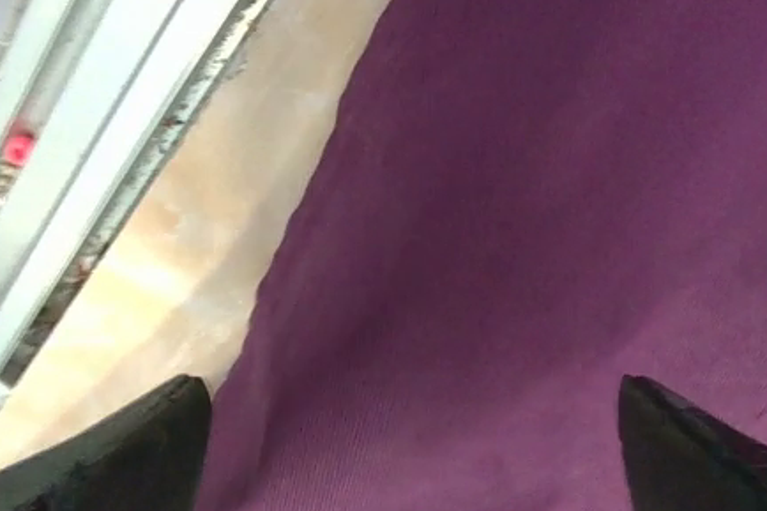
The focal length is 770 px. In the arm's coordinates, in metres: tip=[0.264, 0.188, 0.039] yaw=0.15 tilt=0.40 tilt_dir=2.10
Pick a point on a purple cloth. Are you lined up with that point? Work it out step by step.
Purple cloth: at (737, 152)
Going straight down, the gripper lands at: (425, 329)
Gap right in the image ≈ 0.057 m
Gap up in the image ≈ 0.044 m
Image right, in the arm's axes = (cos(yaw), sin(yaw)) = (cos(0.15), sin(0.15)) = (0.989, 0.149)
Image up, in the arm's axes = (-sin(yaw), cos(yaw)) = (-0.149, 0.989)
Move = gap right * image right + gap up * image up = 0.057 * (0.989, 0.149) + 0.044 * (-0.149, 0.989) = (0.050, 0.052) m
Goal = tip + move = (0.264, 0.188) + (0.050, 0.052) = (0.314, 0.240) m
Distance to move = sqrt(0.050^2 + 0.052^2) = 0.072 m
Lined up (within 0.02 m)? 0.072 >= 0.02, so no
